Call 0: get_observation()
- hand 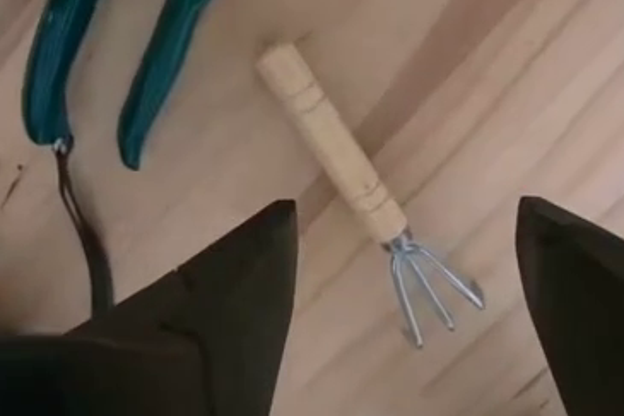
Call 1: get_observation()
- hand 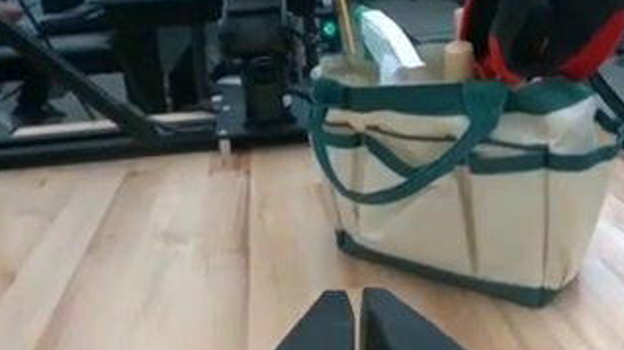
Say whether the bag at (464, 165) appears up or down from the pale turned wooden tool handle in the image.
down
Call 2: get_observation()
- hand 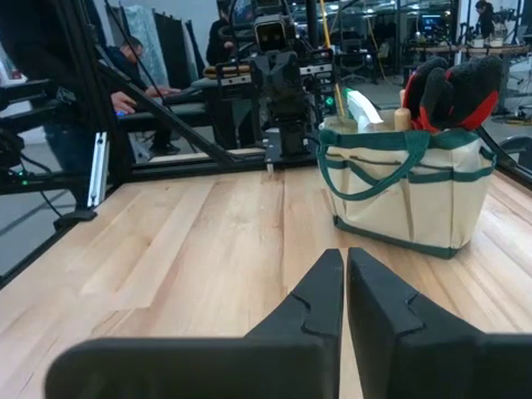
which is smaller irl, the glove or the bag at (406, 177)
the glove
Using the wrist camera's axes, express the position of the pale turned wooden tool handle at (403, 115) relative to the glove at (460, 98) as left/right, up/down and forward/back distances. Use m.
0.049 metres left, 0.012 metres down and 0.023 metres forward
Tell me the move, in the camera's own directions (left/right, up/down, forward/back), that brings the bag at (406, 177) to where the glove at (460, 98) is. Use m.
0.043 metres right, 0.074 metres up and 0.035 metres back
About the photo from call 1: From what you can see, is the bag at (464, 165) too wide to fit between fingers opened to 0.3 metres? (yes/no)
no
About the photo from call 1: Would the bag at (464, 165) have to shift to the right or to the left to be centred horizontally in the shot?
left
